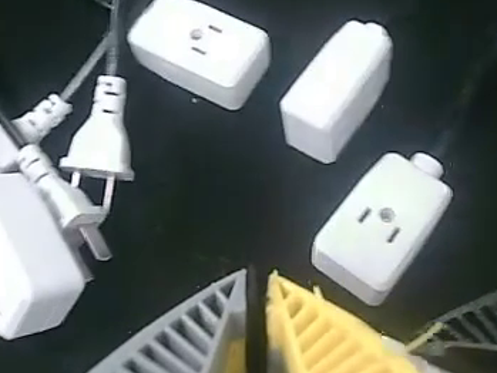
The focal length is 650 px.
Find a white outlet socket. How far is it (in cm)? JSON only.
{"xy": [382, 225], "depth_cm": 21.7}
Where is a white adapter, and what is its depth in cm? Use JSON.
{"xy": [16, 254], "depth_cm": 20.0}
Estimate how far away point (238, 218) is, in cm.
23.6
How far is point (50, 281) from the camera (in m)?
0.199
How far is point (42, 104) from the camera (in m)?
0.242
